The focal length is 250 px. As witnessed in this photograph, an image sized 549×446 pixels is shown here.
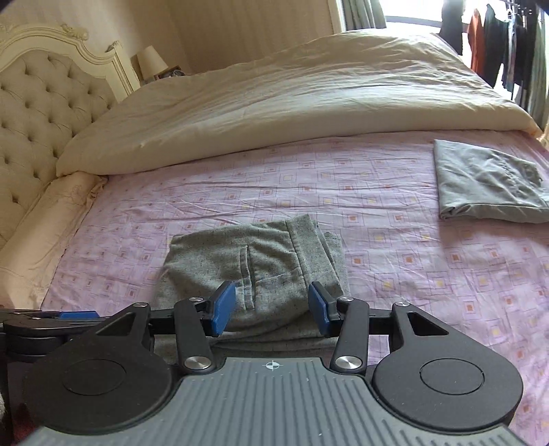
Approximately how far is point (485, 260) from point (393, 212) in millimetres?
185

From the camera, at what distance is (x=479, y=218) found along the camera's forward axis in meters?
0.334

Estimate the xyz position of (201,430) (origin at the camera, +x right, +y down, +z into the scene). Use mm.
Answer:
(-14, 39, 37)

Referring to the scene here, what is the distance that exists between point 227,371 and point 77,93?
1.514 m

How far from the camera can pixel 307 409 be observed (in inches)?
1.69

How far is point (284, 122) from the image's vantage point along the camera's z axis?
61.0 cm

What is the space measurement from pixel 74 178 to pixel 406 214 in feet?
3.408

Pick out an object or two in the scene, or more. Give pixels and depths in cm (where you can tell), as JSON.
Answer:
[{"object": "rack", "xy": [501, 45]}, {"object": "tufted headboard", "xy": [41, 113]}, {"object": "cream duvet", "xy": [275, 103], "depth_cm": 68.4}]

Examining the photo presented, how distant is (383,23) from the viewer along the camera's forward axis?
1491 mm

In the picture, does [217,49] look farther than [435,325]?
Yes

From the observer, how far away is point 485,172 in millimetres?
363

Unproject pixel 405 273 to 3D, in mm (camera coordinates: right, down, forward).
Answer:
(192, 64, 328)

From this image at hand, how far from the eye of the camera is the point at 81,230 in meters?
0.648

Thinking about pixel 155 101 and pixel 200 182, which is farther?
pixel 155 101

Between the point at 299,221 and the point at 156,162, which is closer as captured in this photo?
the point at 299,221

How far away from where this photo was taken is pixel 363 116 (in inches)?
22.13

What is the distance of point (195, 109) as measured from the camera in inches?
33.03

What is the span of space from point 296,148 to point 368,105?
223mm
